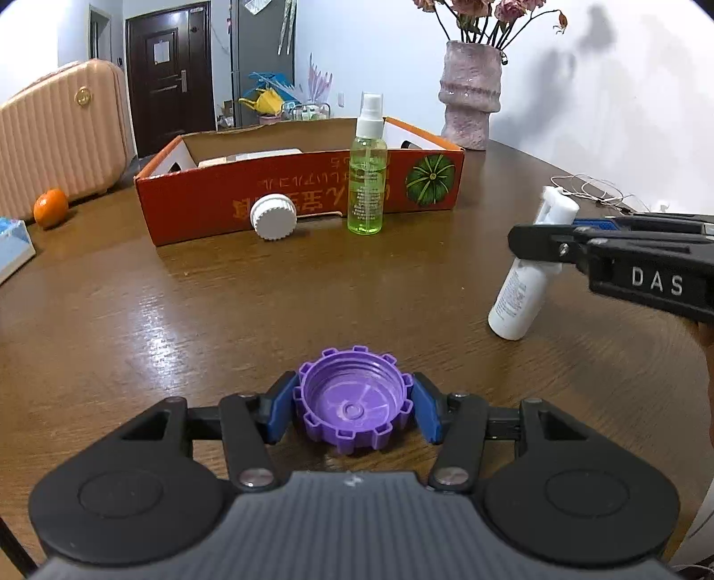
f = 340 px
estimated depth of the purple ridged cap near (x=352, y=407): 14.0 centimetres
z offset the white ribbed cap near (x=272, y=219) from the white pump bottle near (x=517, y=295): 9.4 centimetres
the green spray bottle near (x=367, y=177) z-depth: 26.9 centimetres
